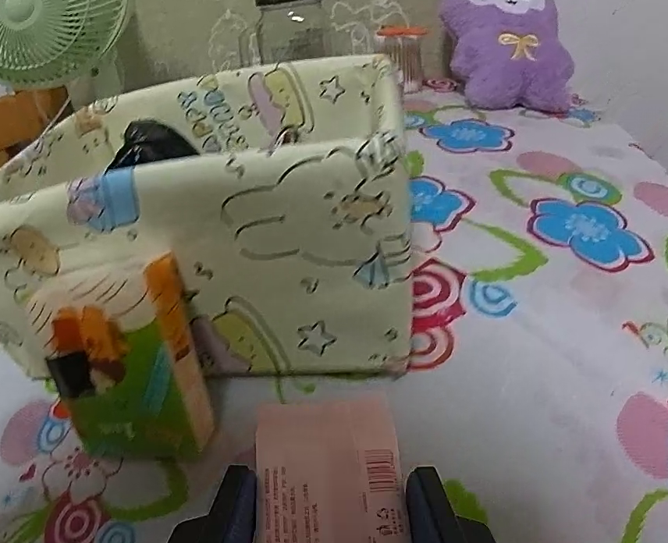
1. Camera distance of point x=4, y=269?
~6.4 inches
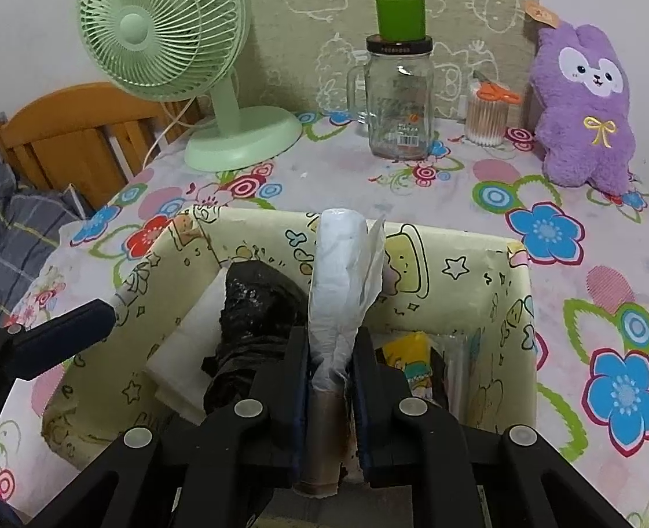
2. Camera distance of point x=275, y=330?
~6.9 inches
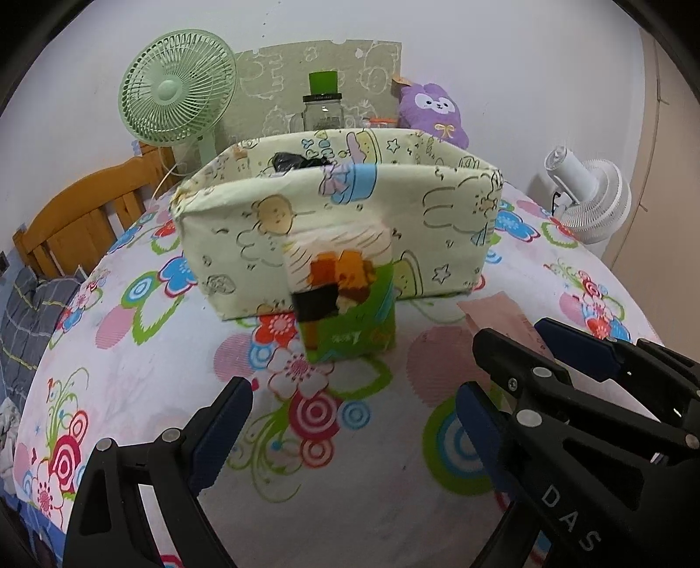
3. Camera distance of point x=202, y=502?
~3.8 inches
